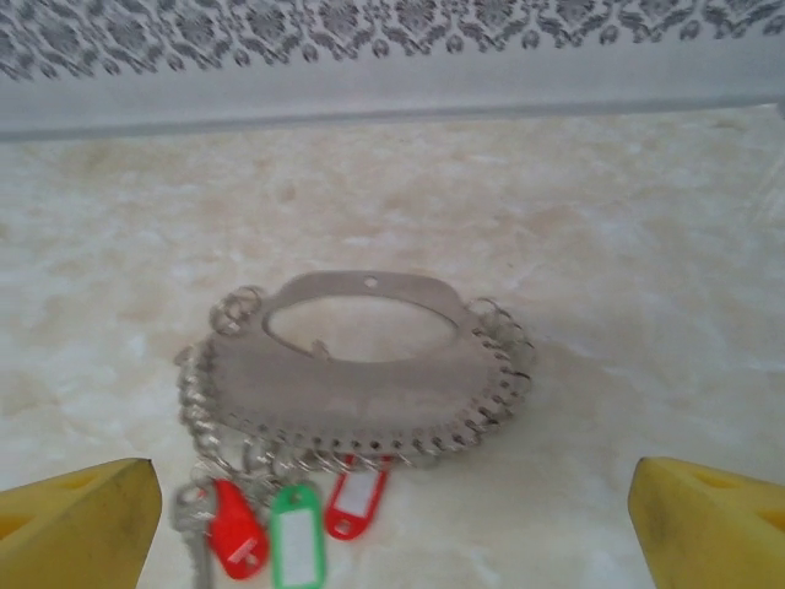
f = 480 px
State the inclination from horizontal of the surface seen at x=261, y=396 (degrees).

1

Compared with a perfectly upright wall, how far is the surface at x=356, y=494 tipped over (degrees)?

84

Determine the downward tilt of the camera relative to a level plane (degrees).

53

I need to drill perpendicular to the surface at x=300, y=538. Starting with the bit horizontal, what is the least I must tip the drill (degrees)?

86

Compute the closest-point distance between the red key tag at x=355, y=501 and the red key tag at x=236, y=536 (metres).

0.026

